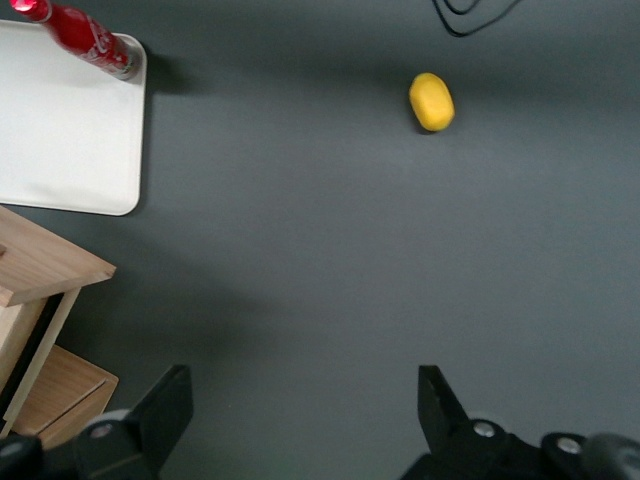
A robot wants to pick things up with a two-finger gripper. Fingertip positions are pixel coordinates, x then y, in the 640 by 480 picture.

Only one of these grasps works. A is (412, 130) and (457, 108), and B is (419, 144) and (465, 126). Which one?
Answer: A

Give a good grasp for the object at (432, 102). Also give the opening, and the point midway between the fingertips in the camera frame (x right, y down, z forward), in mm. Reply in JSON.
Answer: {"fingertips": [[408, 127], [449, 80]], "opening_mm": 89, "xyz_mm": [153, -201, 565]}

